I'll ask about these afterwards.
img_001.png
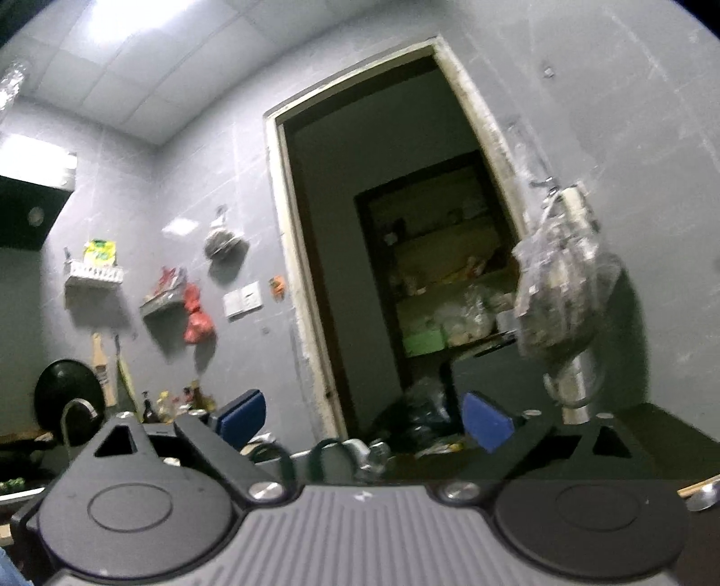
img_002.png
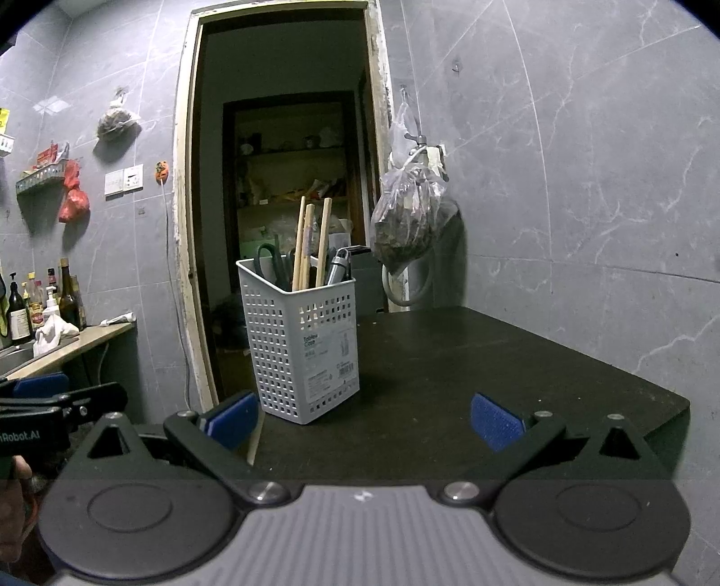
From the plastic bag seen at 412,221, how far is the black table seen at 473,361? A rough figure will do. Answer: The segment joining the plastic bag seen at 412,221 and the black table seen at 473,361 has a length of 434 mm.
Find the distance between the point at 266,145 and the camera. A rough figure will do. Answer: The point at 266,145 lies at roughly 2135 mm from the camera.
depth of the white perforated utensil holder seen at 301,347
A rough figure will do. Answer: From the lens, the white perforated utensil holder seen at 301,347 is about 327 mm away.
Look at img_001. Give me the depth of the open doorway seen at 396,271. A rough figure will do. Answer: From the lens, the open doorway seen at 396,271 is about 2233 mm away.
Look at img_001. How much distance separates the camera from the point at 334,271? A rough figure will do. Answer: Relative to the camera, the point at 334,271 sits at a depth of 2280 mm.
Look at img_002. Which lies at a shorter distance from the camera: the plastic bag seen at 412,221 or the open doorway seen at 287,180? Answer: Checking the plastic bag seen at 412,221 against the open doorway seen at 287,180, the one with less depth is the plastic bag.
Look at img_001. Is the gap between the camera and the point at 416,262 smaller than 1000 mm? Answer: No
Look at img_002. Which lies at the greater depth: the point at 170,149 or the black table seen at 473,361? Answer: Comparing how far the point at 170,149 and the black table seen at 473,361 are from the camera, the farther is the point at 170,149.
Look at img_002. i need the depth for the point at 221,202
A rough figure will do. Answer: The picture puts the point at 221,202 at a depth of 2061 mm.
